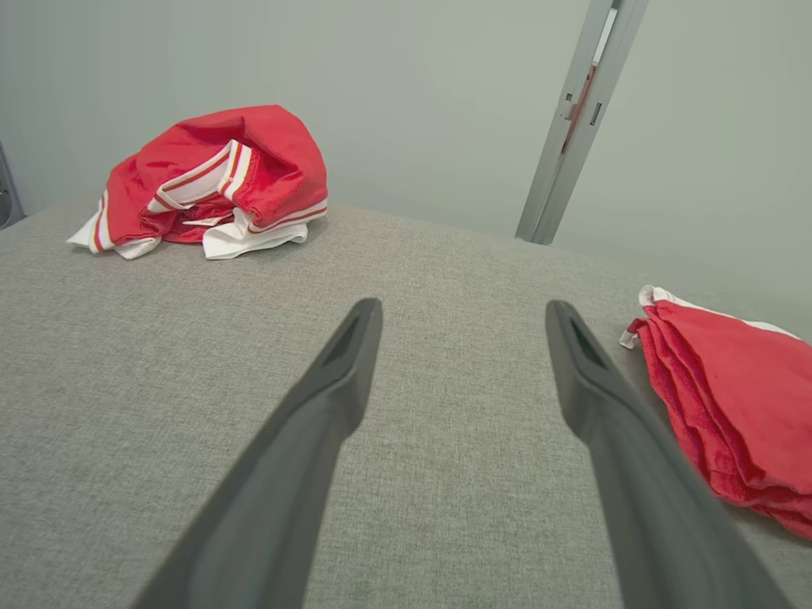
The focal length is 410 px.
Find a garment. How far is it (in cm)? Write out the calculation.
Location: (218, 187)
Edge pixels: (95, 212), (323, 163)
Apparent size = √((323 − 95)² + (212 − 163)²) = 233 px
True size ≈ 18.0 cm
Depth = focal length × true size / apparent size = 410 × 18.0 / 233 = 31.7 cm
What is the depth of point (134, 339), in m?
0.234
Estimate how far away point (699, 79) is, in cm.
63.4
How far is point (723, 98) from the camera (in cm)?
64.7
